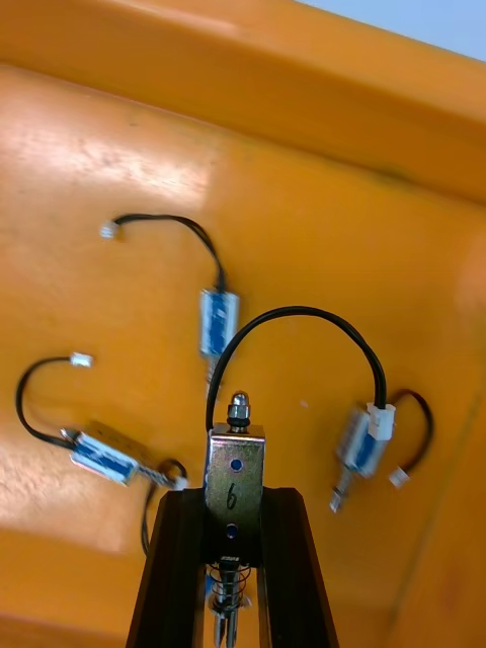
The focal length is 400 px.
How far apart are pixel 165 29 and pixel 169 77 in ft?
0.09

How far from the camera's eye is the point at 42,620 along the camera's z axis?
0.21 metres

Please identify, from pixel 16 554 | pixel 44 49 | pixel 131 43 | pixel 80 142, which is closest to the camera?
pixel 131 43

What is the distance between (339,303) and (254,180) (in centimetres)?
6.9

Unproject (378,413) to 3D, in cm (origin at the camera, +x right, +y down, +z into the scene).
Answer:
(6.4, 4.4, 17.6)

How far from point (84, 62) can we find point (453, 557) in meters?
0.27

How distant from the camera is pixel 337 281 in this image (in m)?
0.19

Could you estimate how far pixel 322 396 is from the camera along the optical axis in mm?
194

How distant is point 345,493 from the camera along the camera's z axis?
191 mm

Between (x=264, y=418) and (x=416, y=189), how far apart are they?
128mm

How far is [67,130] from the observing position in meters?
0.17

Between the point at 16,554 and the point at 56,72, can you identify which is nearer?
the point at 56,72

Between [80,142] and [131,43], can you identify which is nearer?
[131,43]

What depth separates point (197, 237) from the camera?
18.2 centimetres

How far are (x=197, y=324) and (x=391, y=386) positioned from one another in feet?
0.32

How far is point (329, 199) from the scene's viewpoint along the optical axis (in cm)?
18.0

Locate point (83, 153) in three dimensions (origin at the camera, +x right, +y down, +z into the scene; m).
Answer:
(-0.066, -0.071, 0.175)

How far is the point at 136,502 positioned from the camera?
0.660ft

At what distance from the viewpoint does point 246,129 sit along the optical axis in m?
0.17

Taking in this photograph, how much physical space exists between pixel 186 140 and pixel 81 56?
5.0 cm

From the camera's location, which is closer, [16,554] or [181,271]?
[181,271]

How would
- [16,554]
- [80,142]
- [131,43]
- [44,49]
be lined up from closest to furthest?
[131,43], [44,49], [80,142], [16,554]

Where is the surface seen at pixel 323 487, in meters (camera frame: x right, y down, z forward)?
(0.046, 0.088, 0.202)
